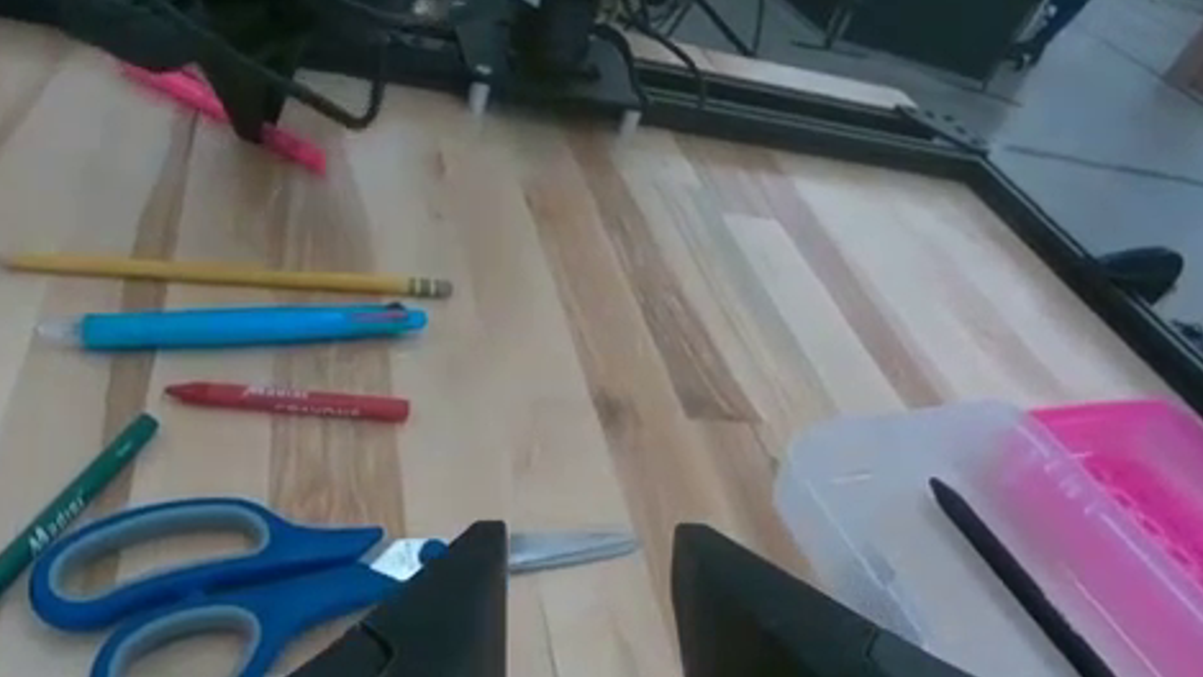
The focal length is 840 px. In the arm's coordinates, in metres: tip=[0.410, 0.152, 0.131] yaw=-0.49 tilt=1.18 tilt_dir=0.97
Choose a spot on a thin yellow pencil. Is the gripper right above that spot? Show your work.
Thin yellow pencil: pixel (216, 273)
Where the gripper would land: below the picture
Error right in the picture ~ -0.103 m
Error up in the picture ~ 0.227 m
Picture right, in the arm's axes = (cos(yaw), sin(yaw)) = (cos(-0.49), sin(-0.49)) = (0.882, -0.471)
Picture up, in the arm's axes = (-sin(yaw), cos(yaw)) = (0.471, 0.882)
Move = error right * picture right + error up * picture up = -0.103 * (0.882, -0.471) + 0.227 * (0.471, 0.882) = (0.016, 0.249) m
Goal = tip + move = (0.410, 0.152) + (0.016, 0.249) = (0.426, 0.401) m
Distance to move = sqrt(0.016**2 + 0.249**2) = 0.250 m
Lined up (within 0.02 m)? 0.250 >= 0.02, so no
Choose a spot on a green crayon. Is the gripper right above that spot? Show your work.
Green crayon: pixel (65, 514)
Where the gripper would land: below the picture
Error right in the picture ~ -0.115 m
Error up in the picture ~ 0.094 m
Picture right, in the arm's axes = (cos(yaw), sin(yaw)) = (cos(-0.49), sin(-0.49)) = (0.882, -0.471)
Picture up, in the arm's axes = (-sin(yaw), cos(yaw)) = (0.471, 0.882)
Move = error right * picture right + error up * picture up = -0.115 * (0.882, -0.471) + 0.094 * (0.471, 0.882) = (-0.057, 0.137) m
Goal = tip + move = (0.410, 0.152) + (-0.057, 0.137) = (0.353, 0.289) m
Distance to move = sqrt((-0.057)**2 + 0.137**2) = 0.148 m
Lined up (within 0.02 m)? 0.148 >= 0.02, so no
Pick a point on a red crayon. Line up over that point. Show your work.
Red crayon: pixel (286, 401)
Where the gripper would land: below the picture
Error right in the picture ~ -0.061 m
Error up in the picture ~ 0.160 m
Picture right, in the arm's axes = (cos(yaw), sin(yaw)) = (cos(-0.49), sin(-0.49)) = (0.882, -0.471)
Picture up, in the arm's axes = (-sin(yaw), cos(yaw)) = (0.471, 0.882)
Move = error right * picture right + error up * picture up = -0.061 * (0.882, -0.471) + 0.160 * (0.471, 0.882) = (0.022, 0.170) m
Goal = tip + move = (0.410, 0.152) + (0.022, 0.170) = (0.432, 0.322) m
Distance to move = sqrt(0.022**2 + 0.170**2) = 0.171 m
Lined up before moving (within 0.02 m)? 0.171 >= 0.02, so no
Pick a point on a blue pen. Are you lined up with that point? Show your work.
Blue pen: pixel (234, 326)
Where the gripper would land: below the picture
Error right in the picture ~ -0.086 m
Error up in the picture ~ 0.190 m
Picture right, in the arm's axes = (cos(yaw), sin(yaw)) = (cos(-0.49), sin(-0.49)) = (0.882, -0.471)
Picture up, in the arm's axes = (-sin(yaw), cos(yaw)) = (0.471, 0.882)
Move = error right * picture right + error up * picture up = -0.086 * (0.882, -0.471) + 0.190 * (0.471, 0.882) = (0.014, 0.208) m
Goal = tip + move = (0.410, 0.152) + (0.014, 0.208) = (0.424, 0.360) m
Distance to move = sqrt(0.014**2 + 0.208**2) = 0.208 m
Lined up (within 0.02 m)? 0.208 >= 0.02, so no
